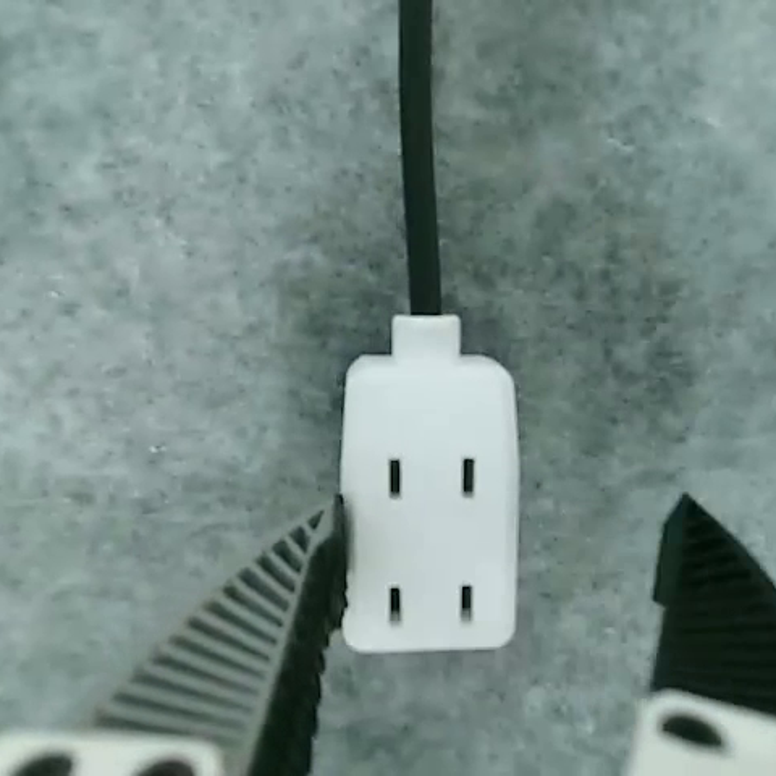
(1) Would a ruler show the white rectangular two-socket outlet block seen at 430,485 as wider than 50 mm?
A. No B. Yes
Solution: A
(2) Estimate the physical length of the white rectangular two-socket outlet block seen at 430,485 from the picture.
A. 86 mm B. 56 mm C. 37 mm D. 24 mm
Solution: B
